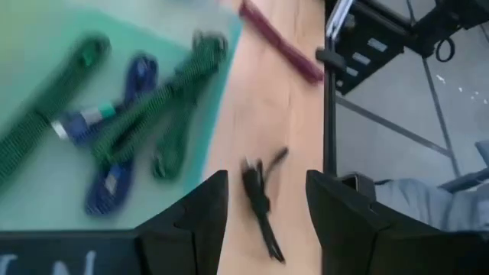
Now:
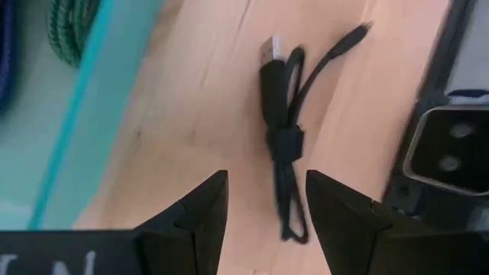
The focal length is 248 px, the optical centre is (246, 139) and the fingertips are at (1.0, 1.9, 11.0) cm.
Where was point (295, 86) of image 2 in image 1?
[260, 177]
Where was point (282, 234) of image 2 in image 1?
[269, 254]
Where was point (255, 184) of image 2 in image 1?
[246, 233]
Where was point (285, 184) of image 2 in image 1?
[264, 226]
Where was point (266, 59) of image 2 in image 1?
[245, 169]
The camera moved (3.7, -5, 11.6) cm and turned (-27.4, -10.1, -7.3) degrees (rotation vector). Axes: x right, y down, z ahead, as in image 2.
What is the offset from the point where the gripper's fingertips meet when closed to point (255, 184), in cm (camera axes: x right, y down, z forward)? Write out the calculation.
In image 1: (246, 233)
Lens distortion: small
Corrected for the turn = (246, 233) rotated by (27.4, 10.1, 7.3) degrees = (286, 113)
Parallax in y = 113 - 184 = -71 px
Pixels from centre = 113 - 139 = -26 px
Depth = (focal length * move down - pixels from centre * move ahead) / parallax = (248 * (-5) - (-26) * 11.6) / (-71) = (-1240 - (-301.6)) / (-71) = -938.4 / (-71) = 13.2 cm
Right of the camera = (x - centre x) * depth / focal length = (255 - 246) * 13.2 / 248 = 0.5 cm
Down from the camera = (y - centre y) * depth / focal length = (184 - 139) * 13.2 / 248 = 2.4 cm
From the fingertips = (right, down, depth) - fingertips = (0.5, 2.4, 13.2) - (1.0, 1.9, 11.0) = (-0.5, 0.5, 2.2) cm
If I closed now, would that point be between the fingertips? no
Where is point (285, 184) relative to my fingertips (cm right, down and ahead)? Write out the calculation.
In image 1: (264, 226)
Lens distortion: small
Corrected for the turn = (264, 226) rotated by (27.4, 10.1, 7.3) degrees = (304, 109)
Parallax in y = 109 - 184 = -75 px
Pixels from centre = 109 - 139 = -30 px
Depth = (focal length * move down - pixels from centre * move ahead) / parallax = (248 * (-5) - (-30) * 11.6) / (-75) = (-1240 - (-348)) / (-75) = -892 / (-75) = 11.9 cm
Right of the camera = (x - centre x) * depth / focal length = (285 - 246) * 11.9 / 248 = 1.9 cm
Down from the camera = (y - centre y) * depth / focal length = (184 - 139) * 11.9 / 248 = 2.2 cm
From the fingertips = (right, down, depth) - fingertips = (1.9, 2.2, 11.9) - (1.0, 1.9, 11.0) = (0.9, 0.3, 0.9) cm
If I closed now, would that point be between the fingertips? maybe
